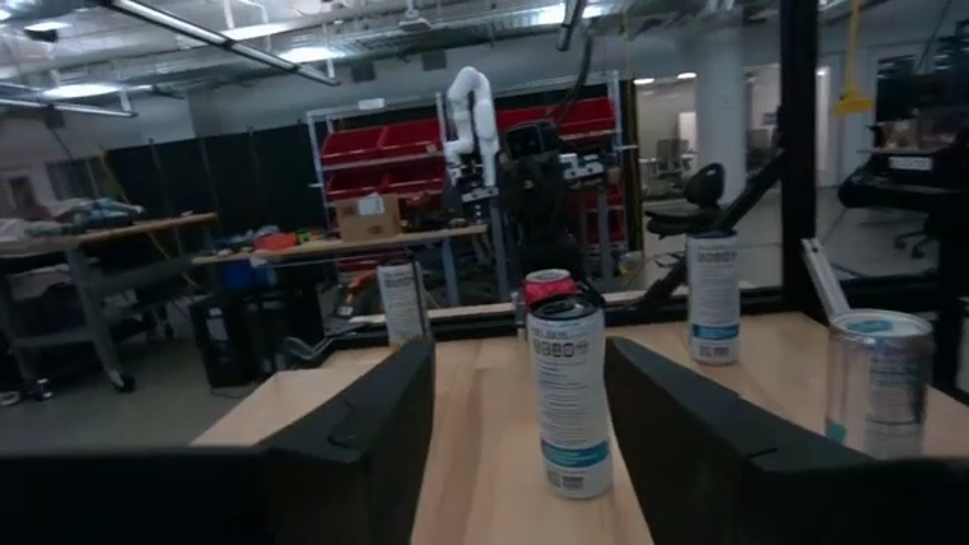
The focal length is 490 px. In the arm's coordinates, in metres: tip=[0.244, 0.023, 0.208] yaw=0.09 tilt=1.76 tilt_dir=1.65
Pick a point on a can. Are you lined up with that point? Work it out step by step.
Can: at (880, 345)
Going straight down, the gripper lands: below the picture
Gap right in the picture ≈ 0.229 m
Gap up in the picture ≈ 0.192 m
Picture right, in the arm's axes = (cos(yaw), sin(yaw)) = (cos(0.09), sin(0.09)) = (0.996, 0.090)
Picture up, in the arm's axes = (-sin(yaw), cos(yaw)) = (-0.090, 0.996)
Move = gap right × picture right + gap up × picture up = 0.229 × (0.996, 0.090) + 0.192 × (-0.090, 0.996) = (0.211, 0.212) m
New position = tip + move = (0.244, 0.023) + (0.211, 0.212) = (0.455, 0.235) m
Distance to move = √(0.211² + 0.212²) = 0.299 m
Lined up (within 0.02 m)? 0.299 ≥ 0.02, so no
